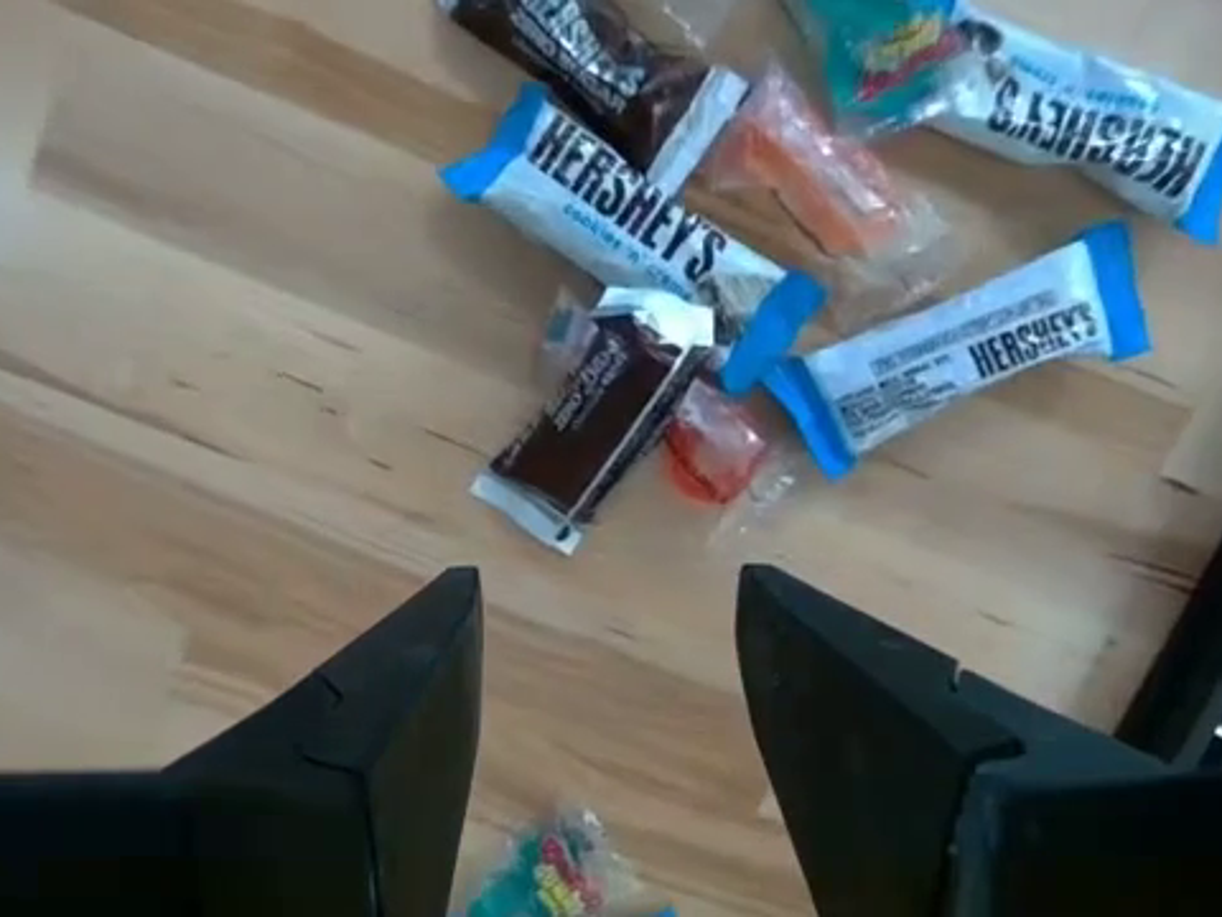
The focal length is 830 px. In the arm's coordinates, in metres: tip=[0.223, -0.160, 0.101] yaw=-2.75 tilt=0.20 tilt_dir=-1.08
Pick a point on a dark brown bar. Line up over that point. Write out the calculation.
Dark brown bar: at (599, 419)
Where the gripper would land: (594, 470)
Error right in the picture: about 0.001 m
Error up in the picture: about 0.014 m
Picture right, in the arm's axes = (cos(yaw), sin(yaw)) = (cos(-2.75), sin(-2.75)) = (-0.924, -0.382)
Picture up, in the arm's axes = (-sin(yaw), cos(yaw)) = (0.382, -0.924)
Move = error right * picture right + error up * picture up = 0.001 * (-0.924, -0.382) + 0.014 * (0.382, -0.924) = (0.004, -0.013) m
Goal = tip + move = (0.223, -0.160) + (0.004, -0.013) = (0.227, -0.173) m
Length of the move = sqrt(0.004^2 + (-0.013)^2) = 0.014 m
Already lined up (within 0.02 m)? 0.014 < 0.02, so yes
